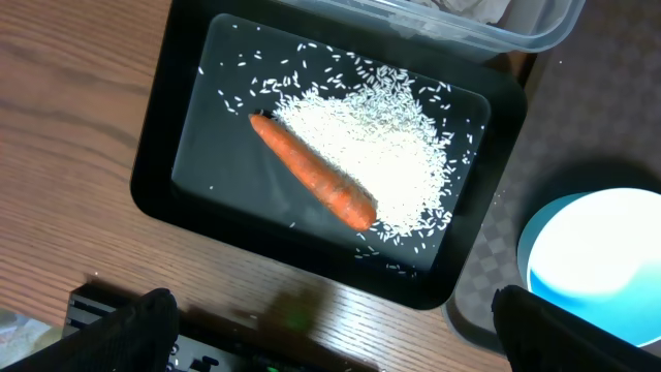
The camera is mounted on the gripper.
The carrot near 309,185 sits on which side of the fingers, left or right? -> left
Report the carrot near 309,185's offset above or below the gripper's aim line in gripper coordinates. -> down 4.7 centimetres
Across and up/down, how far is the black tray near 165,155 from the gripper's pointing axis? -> left 14.6 centimetres / down 3.2 centimetres
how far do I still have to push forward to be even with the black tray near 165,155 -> 20.3 centimetres
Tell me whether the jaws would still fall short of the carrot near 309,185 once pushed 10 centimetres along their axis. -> yes
